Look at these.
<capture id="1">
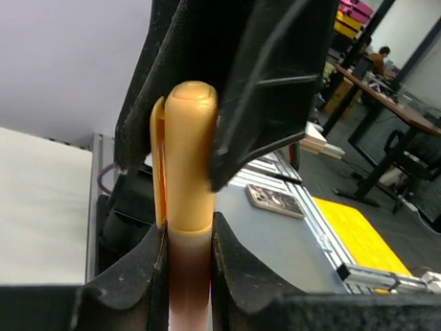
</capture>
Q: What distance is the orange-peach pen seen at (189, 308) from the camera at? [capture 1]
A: 12.2 cm
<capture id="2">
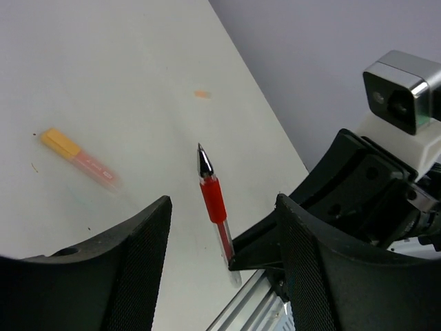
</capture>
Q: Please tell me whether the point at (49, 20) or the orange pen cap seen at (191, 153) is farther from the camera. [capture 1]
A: the point at (49, 20)
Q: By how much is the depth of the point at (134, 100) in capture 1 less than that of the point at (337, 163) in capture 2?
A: 8.4 cm
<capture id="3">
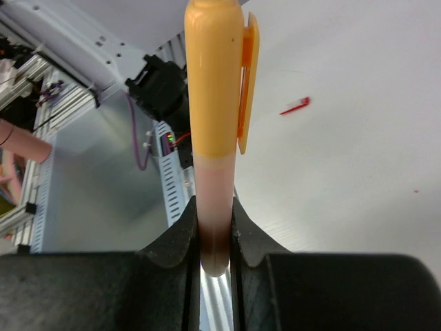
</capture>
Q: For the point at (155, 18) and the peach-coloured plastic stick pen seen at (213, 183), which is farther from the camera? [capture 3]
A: the point at (155, 18)
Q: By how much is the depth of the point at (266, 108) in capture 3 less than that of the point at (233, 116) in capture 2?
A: 16.1 cm
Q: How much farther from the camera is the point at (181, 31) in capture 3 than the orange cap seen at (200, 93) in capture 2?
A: 12.2 cm
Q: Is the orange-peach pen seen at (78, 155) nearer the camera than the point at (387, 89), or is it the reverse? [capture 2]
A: the point at (387, 89)
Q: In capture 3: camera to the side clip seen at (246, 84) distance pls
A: 8.0 cm
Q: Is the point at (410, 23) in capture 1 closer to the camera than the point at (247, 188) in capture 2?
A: no
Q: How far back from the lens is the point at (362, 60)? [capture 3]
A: 40.9 cm
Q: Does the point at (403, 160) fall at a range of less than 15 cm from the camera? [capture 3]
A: no
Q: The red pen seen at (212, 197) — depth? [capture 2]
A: 14.5 cm
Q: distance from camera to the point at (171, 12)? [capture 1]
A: 12.0 cm
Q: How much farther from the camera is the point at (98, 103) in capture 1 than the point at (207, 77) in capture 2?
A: 11.5 cm
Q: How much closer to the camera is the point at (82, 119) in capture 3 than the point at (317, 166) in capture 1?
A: 307.7 cm
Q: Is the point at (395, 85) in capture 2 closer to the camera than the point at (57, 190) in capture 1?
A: yes
